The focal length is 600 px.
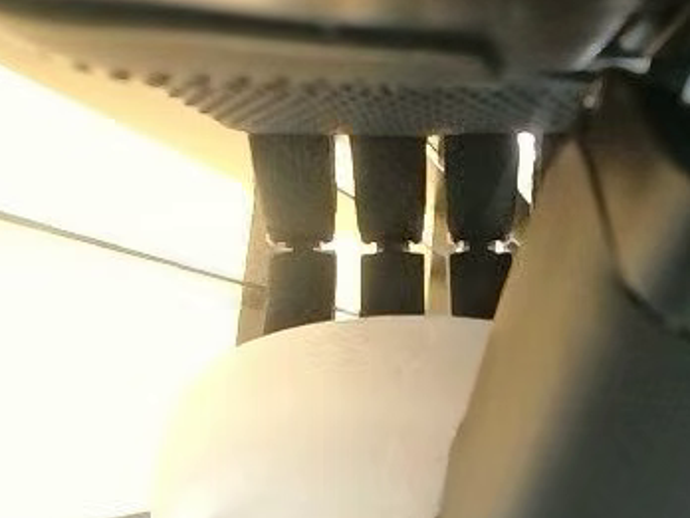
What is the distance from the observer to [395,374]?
0.304ft

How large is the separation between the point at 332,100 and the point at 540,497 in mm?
54

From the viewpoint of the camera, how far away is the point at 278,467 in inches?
3.99

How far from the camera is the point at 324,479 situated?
0.322 ft

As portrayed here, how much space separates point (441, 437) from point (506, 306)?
1.14 inches

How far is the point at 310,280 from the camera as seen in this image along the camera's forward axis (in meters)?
0.139

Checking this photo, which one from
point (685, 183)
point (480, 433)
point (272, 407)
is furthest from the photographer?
point (272, 407)

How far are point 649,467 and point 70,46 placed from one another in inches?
2.77

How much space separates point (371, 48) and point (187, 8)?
1.7 cm

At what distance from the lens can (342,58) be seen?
2.55 inches

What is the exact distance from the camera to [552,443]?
61 millimetres

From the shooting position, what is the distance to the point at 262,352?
10.7cm

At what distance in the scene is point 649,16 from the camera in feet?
0.169

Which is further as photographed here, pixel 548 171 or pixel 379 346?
pixel 379 346

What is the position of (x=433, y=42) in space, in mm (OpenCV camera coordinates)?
(9, -21, 60)

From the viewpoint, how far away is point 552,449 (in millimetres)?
61

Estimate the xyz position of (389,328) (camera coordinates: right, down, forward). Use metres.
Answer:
(0.007, 0.011, 0.094)

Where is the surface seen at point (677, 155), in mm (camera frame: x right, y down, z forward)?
(29, -9, 50)

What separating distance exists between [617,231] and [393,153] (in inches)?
2.86

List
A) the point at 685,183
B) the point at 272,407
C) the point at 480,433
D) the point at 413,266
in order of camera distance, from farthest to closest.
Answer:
the point at 413,266
the point at 272,407
the point at 480,433
the point at 685,183

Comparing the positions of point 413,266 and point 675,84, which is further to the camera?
point 413,266

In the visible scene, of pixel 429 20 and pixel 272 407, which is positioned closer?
pixel 429 20
